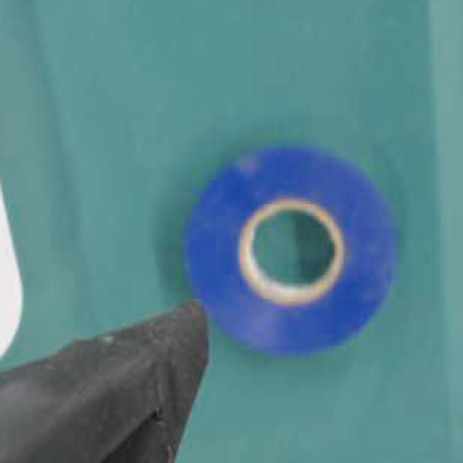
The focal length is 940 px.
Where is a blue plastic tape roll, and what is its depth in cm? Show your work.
Pixel: (274, 317)
Edges: (187, 250), (395, 250)
Size in the image = 395 - 187 = 208 px
Real size ≈ 7.4 cm
Depth = focal length · real size / size in the image = 940 · 7.4 / 208 = 33.4 cm
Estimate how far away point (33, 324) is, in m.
0.355
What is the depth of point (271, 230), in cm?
35.1
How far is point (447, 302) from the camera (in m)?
0.358
